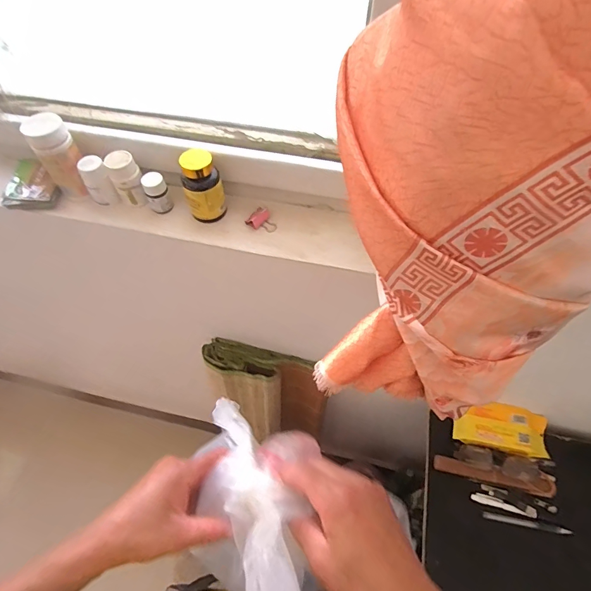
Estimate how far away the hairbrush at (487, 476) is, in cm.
62.2
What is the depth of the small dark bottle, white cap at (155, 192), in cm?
52.2
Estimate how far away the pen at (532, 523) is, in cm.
59.0
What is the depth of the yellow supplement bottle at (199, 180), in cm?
49.8
